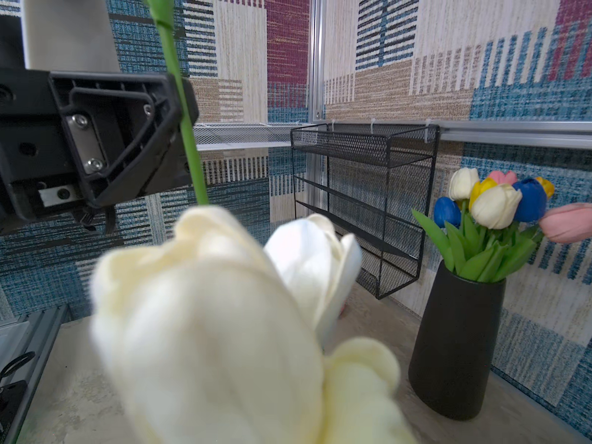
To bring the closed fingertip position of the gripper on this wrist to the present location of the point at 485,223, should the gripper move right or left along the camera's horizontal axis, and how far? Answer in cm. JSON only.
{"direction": "right", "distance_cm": 20.8}

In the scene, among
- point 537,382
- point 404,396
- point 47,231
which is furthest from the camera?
point 47,231

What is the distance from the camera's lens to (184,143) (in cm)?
10.2

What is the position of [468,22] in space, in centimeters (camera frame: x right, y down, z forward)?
(27.8, -30.5, 43.2)

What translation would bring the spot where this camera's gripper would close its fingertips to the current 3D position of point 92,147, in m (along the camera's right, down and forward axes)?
(-0.098, -0.086, 0.028)

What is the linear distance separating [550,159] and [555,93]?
0.274 ft

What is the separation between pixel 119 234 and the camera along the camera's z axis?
606mm

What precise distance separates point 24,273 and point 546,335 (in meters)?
1.031

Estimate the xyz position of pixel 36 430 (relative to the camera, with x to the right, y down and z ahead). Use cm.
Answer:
(-38.7, 29.1, 34.0)

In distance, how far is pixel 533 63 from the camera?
1.255 feet

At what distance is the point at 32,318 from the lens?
536 mm

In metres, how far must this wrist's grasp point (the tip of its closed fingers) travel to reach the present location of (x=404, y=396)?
0.435

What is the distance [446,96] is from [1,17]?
58.5 cm

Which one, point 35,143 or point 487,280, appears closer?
point 35,143

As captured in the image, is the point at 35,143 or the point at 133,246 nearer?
the point at 35,143

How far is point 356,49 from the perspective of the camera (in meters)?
0.625

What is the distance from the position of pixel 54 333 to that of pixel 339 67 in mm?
910

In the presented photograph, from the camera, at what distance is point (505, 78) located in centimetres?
41.1

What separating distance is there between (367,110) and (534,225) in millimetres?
432

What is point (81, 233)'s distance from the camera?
56.4 cm

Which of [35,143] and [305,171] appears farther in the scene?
[305,171]

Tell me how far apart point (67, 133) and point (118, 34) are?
1.860ft

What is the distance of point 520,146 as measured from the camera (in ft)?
1.369

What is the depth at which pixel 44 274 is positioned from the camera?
54.7 cm

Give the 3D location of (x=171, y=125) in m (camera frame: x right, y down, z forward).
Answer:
(-0.053, -0.038, 0.101)

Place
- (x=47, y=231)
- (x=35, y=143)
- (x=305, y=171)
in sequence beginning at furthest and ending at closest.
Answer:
(x=305, y=171) → (x=47, y=231) → (x=35, y=143)

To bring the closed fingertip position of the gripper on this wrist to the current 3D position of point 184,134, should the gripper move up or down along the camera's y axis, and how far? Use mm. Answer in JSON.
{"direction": "up", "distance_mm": 84}
